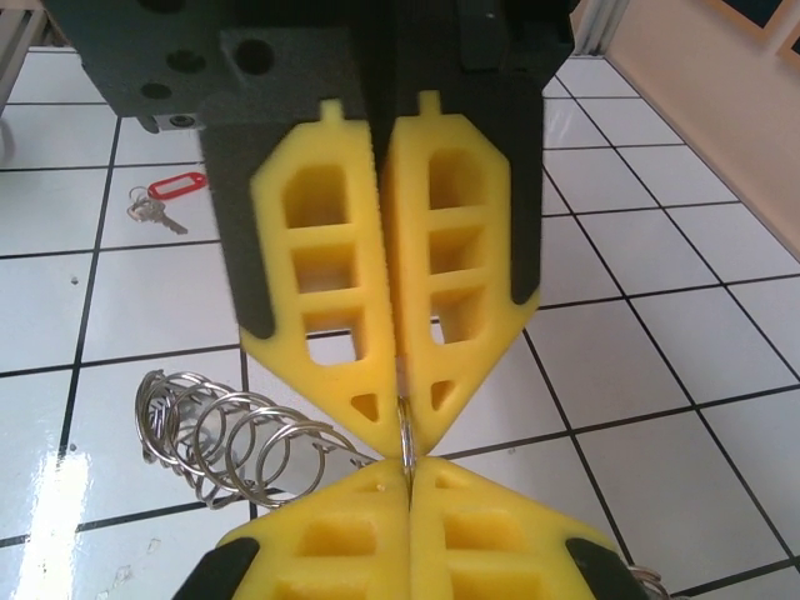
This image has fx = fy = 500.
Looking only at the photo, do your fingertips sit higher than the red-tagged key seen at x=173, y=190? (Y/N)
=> N
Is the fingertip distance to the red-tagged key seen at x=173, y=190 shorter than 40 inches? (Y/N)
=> Y
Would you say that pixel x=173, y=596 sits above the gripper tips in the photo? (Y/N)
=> N
